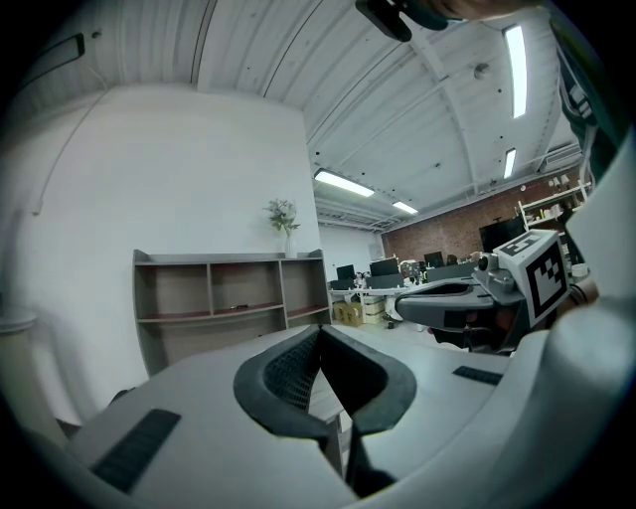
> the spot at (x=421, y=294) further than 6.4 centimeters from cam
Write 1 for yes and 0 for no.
1
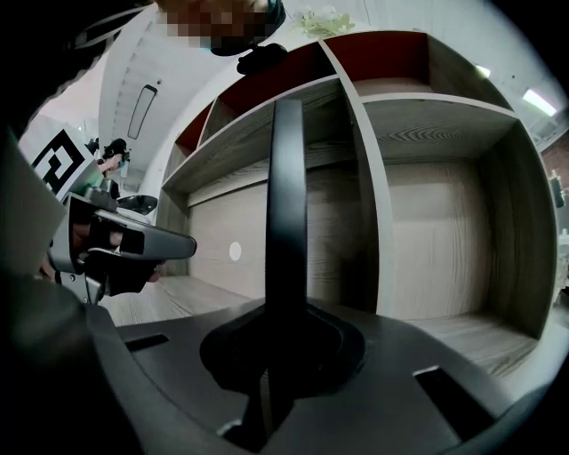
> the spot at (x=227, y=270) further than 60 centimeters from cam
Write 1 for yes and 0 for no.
0
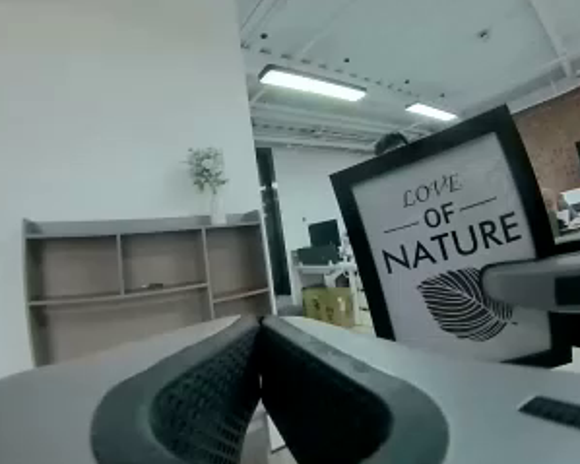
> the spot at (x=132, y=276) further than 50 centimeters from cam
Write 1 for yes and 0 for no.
1
